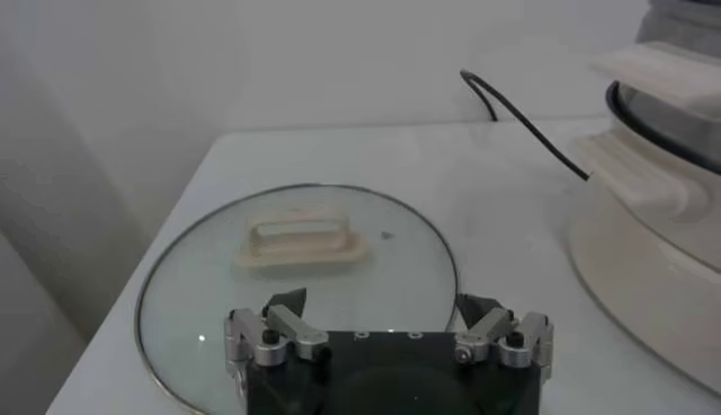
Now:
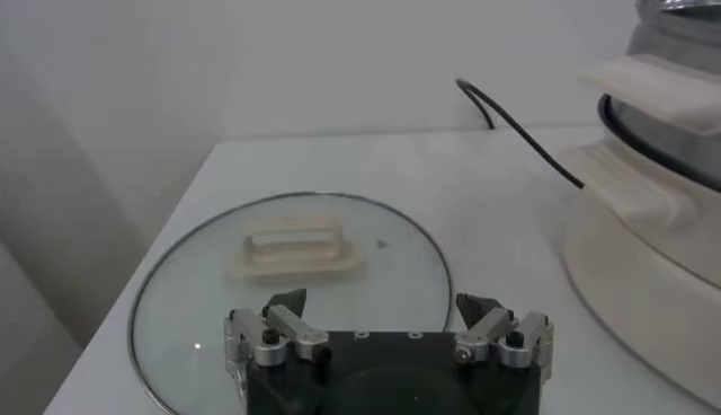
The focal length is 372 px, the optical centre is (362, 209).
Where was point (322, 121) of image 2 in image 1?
[325, 113]
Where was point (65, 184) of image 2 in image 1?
[67, 177]
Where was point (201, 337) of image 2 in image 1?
[205, 330]
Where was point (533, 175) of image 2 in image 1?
[537, 166]
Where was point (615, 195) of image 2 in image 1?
[624, 184]
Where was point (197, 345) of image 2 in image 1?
[202, 337]
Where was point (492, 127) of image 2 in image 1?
[496, 119]
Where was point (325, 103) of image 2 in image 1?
[327, 94]
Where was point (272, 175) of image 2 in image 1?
[275, 167]
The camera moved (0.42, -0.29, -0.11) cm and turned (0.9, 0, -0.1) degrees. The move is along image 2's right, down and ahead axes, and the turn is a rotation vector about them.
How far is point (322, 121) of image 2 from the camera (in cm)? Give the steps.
In image 1: (325, 113)
Lens distortion: small
With the camera's turn undone = (325, 113) rotated by (-0.9, 0, 0.1) degrees = (325, 119)
Disparity in x = 325 − 322 = 3 px, too small to triangulate
Estimated depth ≈ 57.7 cm
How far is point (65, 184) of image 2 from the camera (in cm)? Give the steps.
In image 1: (67, 177)
Lens distortion: small
With the camera's turn undone = (67, 177) rotated by (-0.9, 0, 0.1) degrees = (67, 182)
Disparity in x = 67 − 65 = 2 px, too small to triangulate
Estimated depth ≈ 60.3 cm
